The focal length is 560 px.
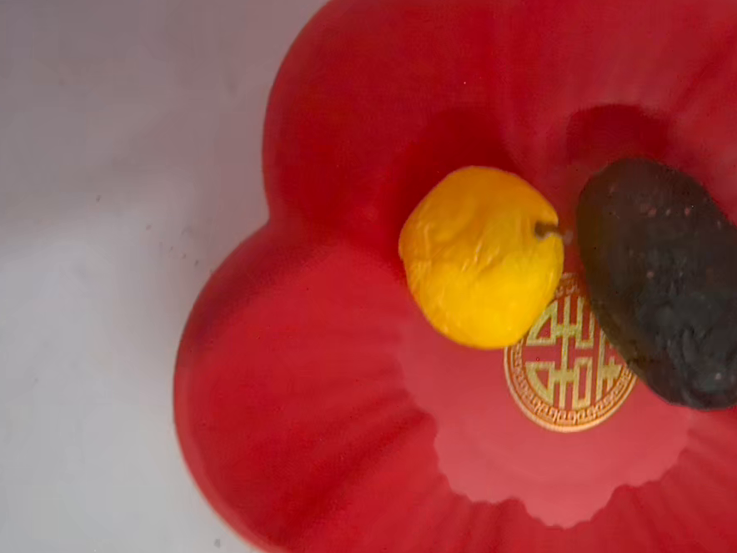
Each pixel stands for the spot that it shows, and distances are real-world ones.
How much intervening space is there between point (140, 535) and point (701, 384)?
19.4cm

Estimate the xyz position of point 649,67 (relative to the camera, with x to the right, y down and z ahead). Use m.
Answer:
(0.097, -0.068, 0.183)

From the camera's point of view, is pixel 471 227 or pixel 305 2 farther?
pixel 305 2

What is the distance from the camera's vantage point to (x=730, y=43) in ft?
0.556

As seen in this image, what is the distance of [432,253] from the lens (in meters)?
0.165

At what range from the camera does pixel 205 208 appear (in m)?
0.204

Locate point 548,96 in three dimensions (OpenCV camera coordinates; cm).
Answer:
(6.3, -5.8, 19.0)

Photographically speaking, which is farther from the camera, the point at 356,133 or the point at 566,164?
the point at 566,164

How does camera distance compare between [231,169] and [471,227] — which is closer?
[471,227]

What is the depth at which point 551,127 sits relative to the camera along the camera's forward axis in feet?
0.647

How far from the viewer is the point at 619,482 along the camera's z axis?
21.3 centimetres

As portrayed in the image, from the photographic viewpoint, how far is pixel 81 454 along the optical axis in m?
0.206

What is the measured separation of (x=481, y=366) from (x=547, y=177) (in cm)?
7.1

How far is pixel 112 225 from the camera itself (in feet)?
0.667

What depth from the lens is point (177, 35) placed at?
202 millimetres

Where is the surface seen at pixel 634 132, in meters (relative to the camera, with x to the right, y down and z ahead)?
(0.099, -0.051, 0.196)

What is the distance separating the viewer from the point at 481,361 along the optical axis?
20.7cm

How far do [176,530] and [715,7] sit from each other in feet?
0.789

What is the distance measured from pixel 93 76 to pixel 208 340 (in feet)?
0.304

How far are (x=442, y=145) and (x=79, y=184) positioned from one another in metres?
0.110

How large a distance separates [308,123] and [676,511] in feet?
0.651
